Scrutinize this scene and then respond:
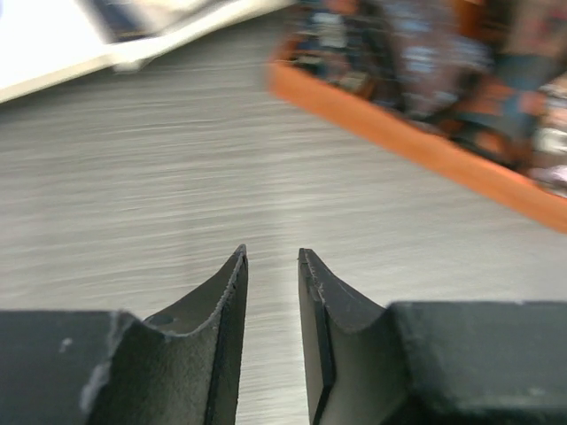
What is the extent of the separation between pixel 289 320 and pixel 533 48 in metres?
0.313

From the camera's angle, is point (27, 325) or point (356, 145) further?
point (356, 145)

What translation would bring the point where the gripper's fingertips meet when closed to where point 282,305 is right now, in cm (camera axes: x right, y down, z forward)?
(0.1, 6.4, 16.7)

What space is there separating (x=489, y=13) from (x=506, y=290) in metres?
0.257

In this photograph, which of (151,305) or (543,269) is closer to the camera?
(151,305)

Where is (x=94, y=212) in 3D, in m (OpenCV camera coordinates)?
(-0.180, -0.002, 0.327)

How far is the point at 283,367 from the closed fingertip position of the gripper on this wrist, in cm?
19.2

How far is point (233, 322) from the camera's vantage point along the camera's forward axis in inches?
3.62

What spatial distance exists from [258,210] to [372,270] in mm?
123

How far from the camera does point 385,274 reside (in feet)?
1.080

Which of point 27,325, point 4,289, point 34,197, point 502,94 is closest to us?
point 27,325

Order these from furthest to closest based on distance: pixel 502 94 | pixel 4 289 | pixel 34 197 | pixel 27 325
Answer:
pixel 34 197 → pixel 4 289 → pixel 502 94 → pixel 27 325

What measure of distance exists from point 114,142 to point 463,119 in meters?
0.326

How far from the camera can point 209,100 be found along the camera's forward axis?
1.197 feet

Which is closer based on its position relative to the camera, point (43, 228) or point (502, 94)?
point (502, 94)

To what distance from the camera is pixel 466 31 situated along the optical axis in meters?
0.337

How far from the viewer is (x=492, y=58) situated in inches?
11.66

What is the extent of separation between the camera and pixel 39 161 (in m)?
0.337

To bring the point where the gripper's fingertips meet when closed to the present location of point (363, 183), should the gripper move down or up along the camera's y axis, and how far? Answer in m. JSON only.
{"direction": "up", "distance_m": 0.049}

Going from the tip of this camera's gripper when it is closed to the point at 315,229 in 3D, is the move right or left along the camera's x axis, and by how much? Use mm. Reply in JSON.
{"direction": "right", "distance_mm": 34}

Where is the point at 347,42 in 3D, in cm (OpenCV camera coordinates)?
(5.6, -15.1, 30.3)

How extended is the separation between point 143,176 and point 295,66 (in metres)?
0.182

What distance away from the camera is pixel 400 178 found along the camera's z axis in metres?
0.356

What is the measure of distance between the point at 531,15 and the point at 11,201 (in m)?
0.488

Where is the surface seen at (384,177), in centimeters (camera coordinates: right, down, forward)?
(10.3, -3.8, 35.5)

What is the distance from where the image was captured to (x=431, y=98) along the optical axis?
30.2 centimetres

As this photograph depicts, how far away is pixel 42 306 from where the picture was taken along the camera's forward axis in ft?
0.994
